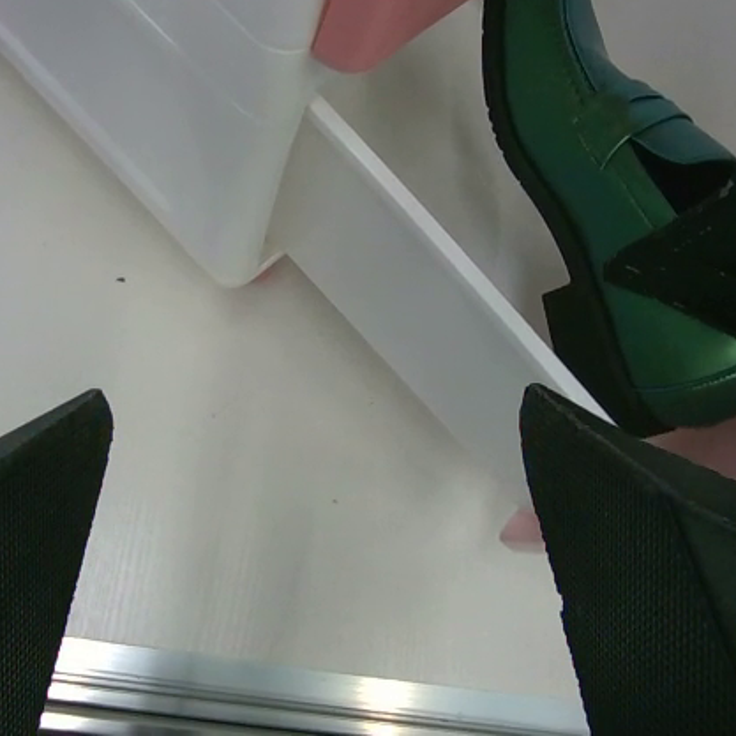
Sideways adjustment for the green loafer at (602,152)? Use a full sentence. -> Centering the tool tip on the green loafer at (602,152) calls for a sideways translation of 140 millimetres to the right.
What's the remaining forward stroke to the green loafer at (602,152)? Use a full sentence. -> The remaining forward travel before the fingers are even with the green loafer at (602,152) is 192 millimetres.
